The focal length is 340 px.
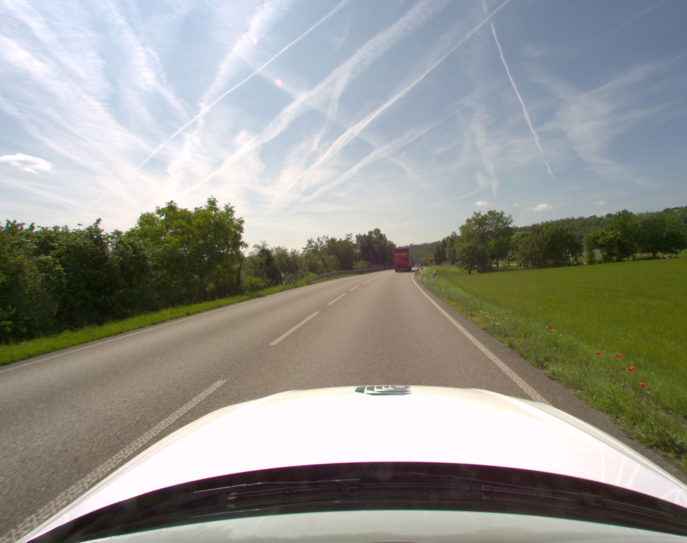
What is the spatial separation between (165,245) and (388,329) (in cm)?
1446

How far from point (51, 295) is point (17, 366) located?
514cm

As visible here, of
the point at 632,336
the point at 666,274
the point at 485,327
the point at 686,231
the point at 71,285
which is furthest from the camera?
the point at 686,231

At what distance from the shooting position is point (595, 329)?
36.6 feet

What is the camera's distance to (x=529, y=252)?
63.6 m

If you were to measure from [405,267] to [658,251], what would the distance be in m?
49.6

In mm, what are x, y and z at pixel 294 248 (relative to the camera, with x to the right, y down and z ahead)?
(-5019, -2418, 36322)

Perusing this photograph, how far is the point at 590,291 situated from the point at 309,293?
1703 centimetres

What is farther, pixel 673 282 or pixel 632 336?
pixel 673 282

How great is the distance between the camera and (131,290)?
42.6ft

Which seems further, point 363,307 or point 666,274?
point 666,274

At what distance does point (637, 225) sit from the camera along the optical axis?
195 feet

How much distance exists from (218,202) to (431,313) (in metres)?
14.3

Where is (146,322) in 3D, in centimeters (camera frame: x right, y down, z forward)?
(-521, 133, 967)

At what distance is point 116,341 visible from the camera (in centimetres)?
763

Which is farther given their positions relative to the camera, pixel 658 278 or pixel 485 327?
pixel 658 278

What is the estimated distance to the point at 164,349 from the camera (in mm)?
6543

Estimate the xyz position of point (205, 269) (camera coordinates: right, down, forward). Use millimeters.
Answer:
(-7305, -120, 18946)

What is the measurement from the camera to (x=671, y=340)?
336 inches

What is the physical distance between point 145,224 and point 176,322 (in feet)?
37.2

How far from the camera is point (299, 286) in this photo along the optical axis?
23543mm

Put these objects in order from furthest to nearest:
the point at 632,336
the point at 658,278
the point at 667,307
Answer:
1. the point at 658,278
2. the point at 667,307
3. the point at 632,336

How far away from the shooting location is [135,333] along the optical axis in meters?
8.53
